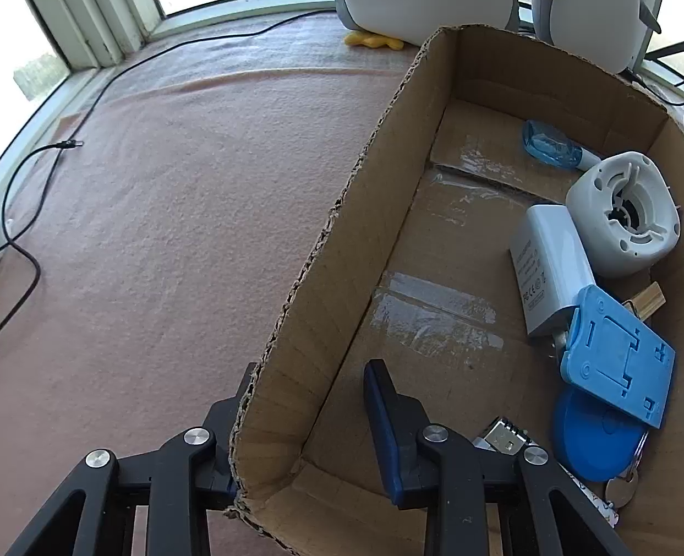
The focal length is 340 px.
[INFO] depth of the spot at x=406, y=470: 7.0 cm
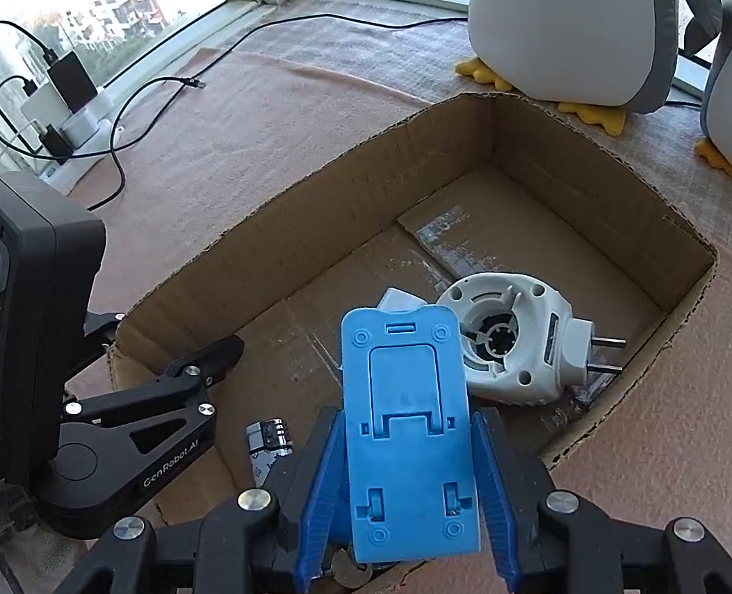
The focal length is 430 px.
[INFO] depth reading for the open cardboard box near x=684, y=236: 16.1 cm
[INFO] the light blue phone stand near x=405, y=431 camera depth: 11.8 cm
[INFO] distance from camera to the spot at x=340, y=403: 21.4 cm
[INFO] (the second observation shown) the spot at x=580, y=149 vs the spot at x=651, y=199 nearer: the spot at x=651, y=199
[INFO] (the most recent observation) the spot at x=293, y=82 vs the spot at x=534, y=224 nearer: the spot at x=534, y=224
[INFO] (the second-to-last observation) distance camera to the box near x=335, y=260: 10.2 cm
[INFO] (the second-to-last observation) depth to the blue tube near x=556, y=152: 16.4 cm
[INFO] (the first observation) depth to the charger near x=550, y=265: 11.4 cm
